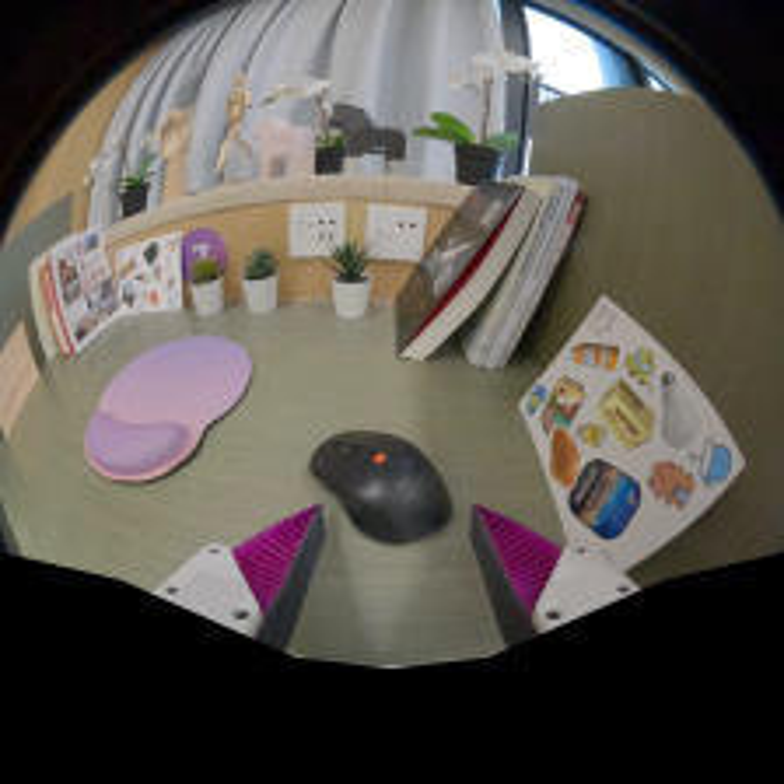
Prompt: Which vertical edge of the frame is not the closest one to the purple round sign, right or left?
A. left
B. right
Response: B

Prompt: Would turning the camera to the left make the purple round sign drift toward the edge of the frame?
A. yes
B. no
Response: B

